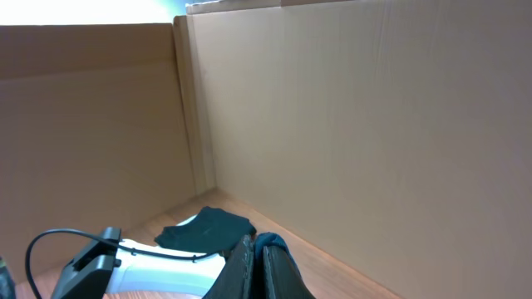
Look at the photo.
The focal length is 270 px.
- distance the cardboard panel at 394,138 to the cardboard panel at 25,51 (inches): 38
